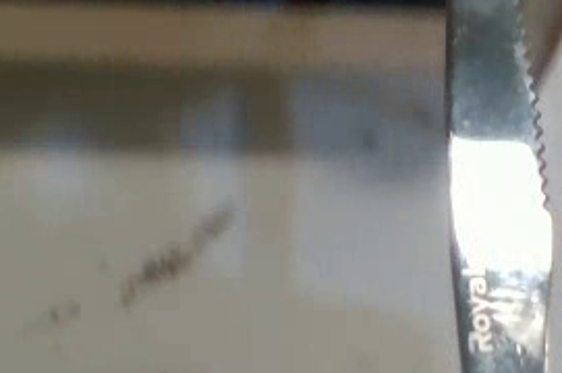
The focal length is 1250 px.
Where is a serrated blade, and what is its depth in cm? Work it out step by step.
Location: (494, 208)
Edge pixels: (450, 184), (544, 180)
Apparent size = √((544 − 450)² + (184 − 180)²) = 94 px
Actual size ≈ 1.4 cm
Depth = focal length × actual size / apparent size = 1250 × 1.4 / 94 = 18.6 cm
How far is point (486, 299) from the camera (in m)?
0.183
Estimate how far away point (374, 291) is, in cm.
37.9
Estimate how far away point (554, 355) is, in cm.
37.7
